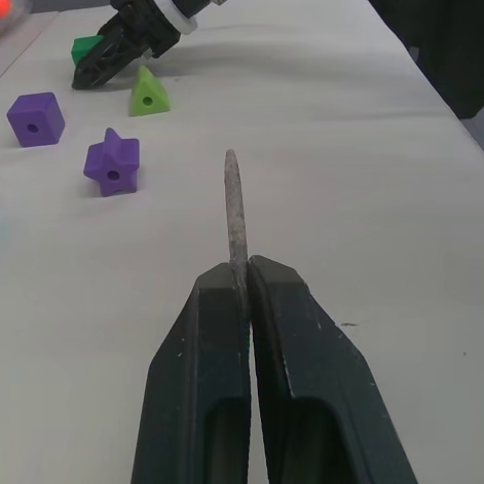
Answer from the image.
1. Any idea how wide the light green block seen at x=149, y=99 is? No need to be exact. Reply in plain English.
The true width of the light green block seen at x=149, y=99 is 1 inch.
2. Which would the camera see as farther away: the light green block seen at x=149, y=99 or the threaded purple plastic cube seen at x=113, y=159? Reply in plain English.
Seen from the camera, of the light green block seen at x=149, y=99 and the threaded purple plastic cube seen at x=113, y=159 the further one is the light green block.
